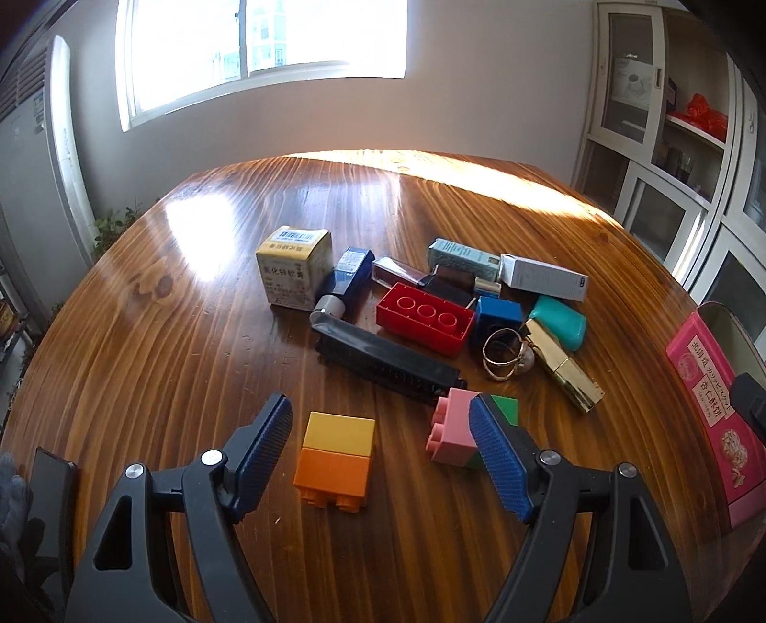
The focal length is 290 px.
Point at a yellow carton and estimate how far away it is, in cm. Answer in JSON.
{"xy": [293, 258], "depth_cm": 19.5}
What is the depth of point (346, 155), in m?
0.61
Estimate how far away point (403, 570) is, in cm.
10.3
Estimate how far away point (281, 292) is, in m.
0.22
